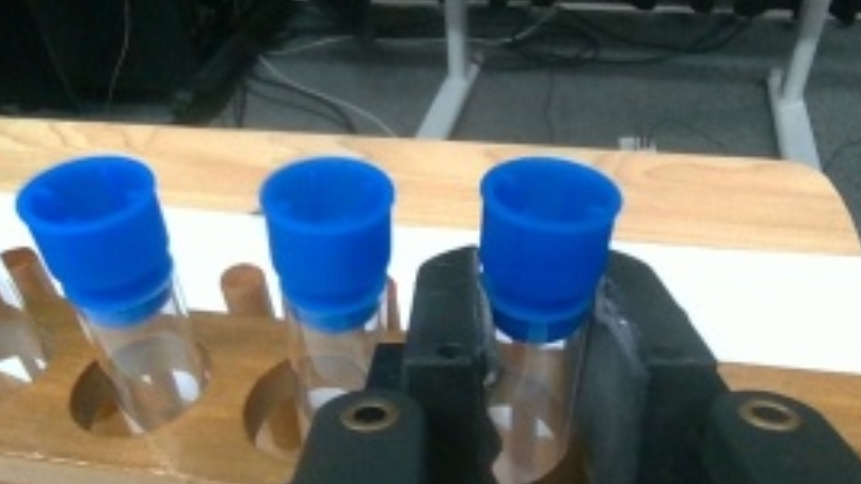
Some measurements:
the test tube located at (91,216) est. width: 1.4 cm.
estimated width of the blue cap located at (328,200): 1.4 cm.
the test tube located at (91,216) → the blue cap located at (328,200) length: 3.1 cm.
longest side of the blue cap located at (328,200): 2.2 cm.
